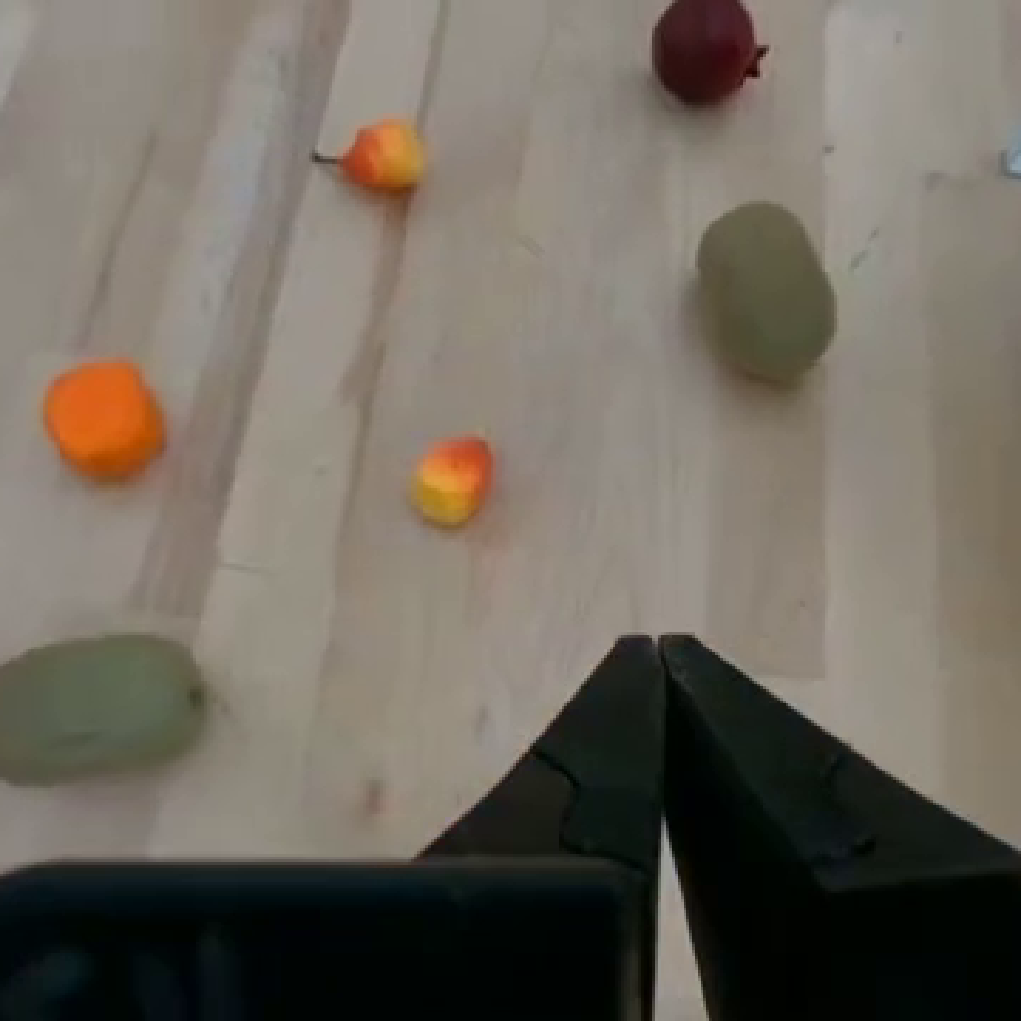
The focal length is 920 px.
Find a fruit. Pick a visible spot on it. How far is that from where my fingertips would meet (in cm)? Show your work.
Where the fingertips would meet: pixel (649, 670), depth ≈ 10.9 cm
Fruit: pixel (770, 296), depth ≈ 35.6 cm
Ahead = object depth - fingertip depth = 35.6 - 10.9 = 24.7 cm
Right of the fingertips ≈ 7.1 cm
Down from the fingertips ≈ -10.3 cm
Straight-line distance = √(ahead² + right² + down²) = √(24.7² + 7.1² + (-10.3)²) = 27.7 cm
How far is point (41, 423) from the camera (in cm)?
35.5
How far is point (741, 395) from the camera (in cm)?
38.6
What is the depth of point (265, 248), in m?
0.390
